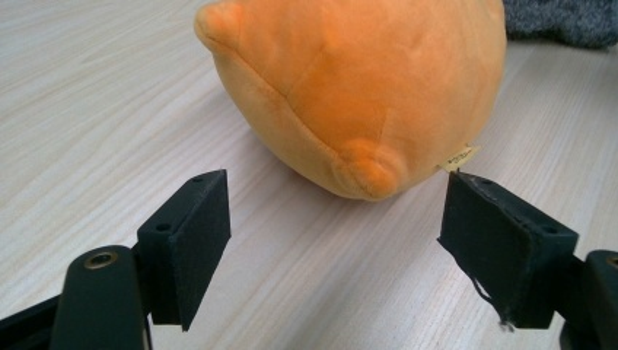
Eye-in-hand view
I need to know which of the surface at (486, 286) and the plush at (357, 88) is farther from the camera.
the plush at (357, 88)

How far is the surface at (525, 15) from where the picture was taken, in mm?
274 mm

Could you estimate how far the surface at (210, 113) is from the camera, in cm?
20.8 cm

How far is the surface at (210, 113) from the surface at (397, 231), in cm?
13.8 cm

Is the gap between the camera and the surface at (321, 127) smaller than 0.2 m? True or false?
true

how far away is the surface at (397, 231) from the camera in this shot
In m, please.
0.172 m

